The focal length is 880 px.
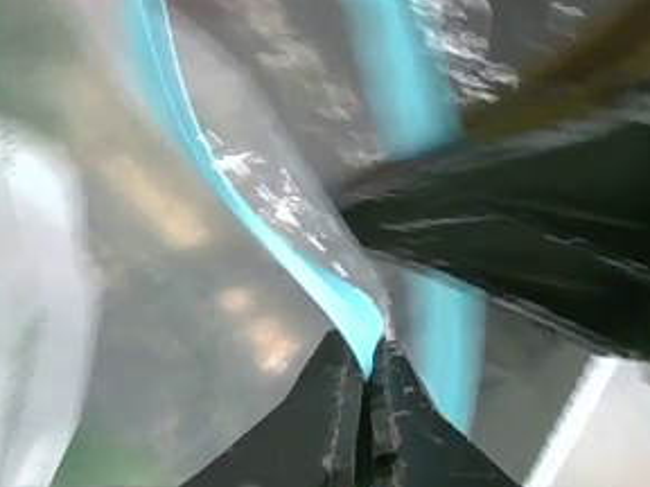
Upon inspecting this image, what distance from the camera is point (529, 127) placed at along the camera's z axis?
0.180 metres

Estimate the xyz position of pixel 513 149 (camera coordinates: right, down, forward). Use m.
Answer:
(0.039, -0.019, 0.180)

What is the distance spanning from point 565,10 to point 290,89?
0.237 meters

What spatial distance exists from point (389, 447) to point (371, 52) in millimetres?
363

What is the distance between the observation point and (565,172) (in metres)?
0.181

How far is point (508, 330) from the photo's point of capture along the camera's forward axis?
0.480 meters

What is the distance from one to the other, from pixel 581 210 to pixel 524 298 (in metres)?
0.026

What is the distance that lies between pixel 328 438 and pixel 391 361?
3.3cm

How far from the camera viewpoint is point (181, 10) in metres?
0.375

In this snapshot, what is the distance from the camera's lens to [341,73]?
42.7 cm

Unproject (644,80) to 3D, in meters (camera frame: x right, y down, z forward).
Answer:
(0.060, -0.031, 0.162)

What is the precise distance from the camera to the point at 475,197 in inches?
7.58

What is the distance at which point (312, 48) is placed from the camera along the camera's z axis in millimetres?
418

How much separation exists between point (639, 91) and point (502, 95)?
3.8cm

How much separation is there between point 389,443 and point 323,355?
0.037 meters

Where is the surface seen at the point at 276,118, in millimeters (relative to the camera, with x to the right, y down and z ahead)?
(-21, -57, 400)

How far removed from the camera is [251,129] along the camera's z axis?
39.1cm

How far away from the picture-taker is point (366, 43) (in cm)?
43.9
